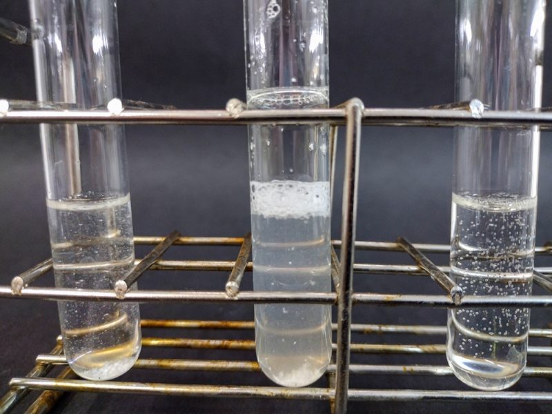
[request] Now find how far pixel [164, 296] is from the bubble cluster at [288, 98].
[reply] roughly 4.6 cm
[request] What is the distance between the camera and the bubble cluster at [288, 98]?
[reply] 15.9 cm, roughly.
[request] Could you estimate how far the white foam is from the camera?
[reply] 15.9 cm from the camera.
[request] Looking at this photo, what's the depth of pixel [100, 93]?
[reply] It's 16.9 cm away.
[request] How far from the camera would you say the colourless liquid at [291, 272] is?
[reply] The colourless liquid at [291, 272] sits about 16.2 cm away.
